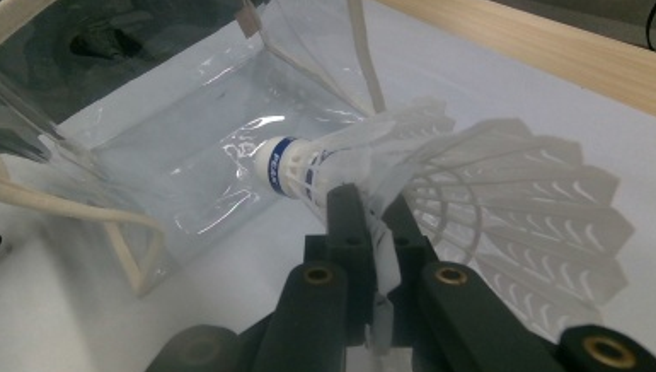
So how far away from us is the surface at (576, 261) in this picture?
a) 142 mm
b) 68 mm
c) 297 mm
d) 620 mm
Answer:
a) 142 mm
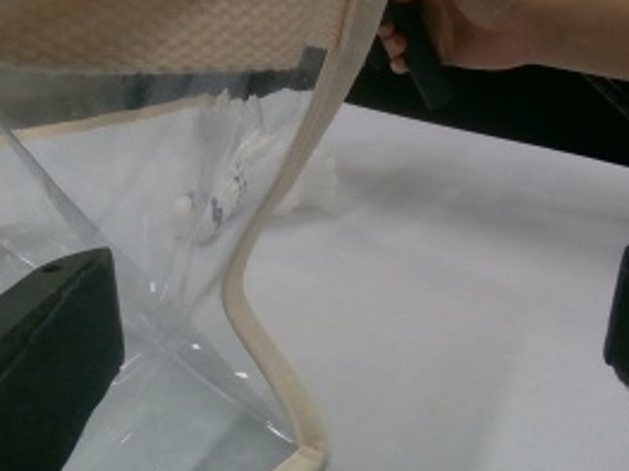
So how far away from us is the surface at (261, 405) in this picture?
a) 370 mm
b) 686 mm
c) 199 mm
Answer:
c) 199 mm
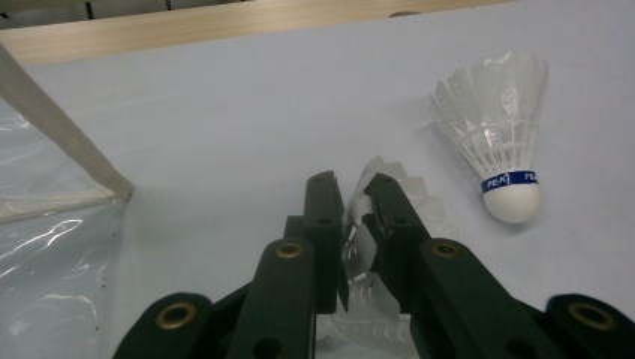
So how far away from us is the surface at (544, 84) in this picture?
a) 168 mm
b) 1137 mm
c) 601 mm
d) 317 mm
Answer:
a) 168 mm
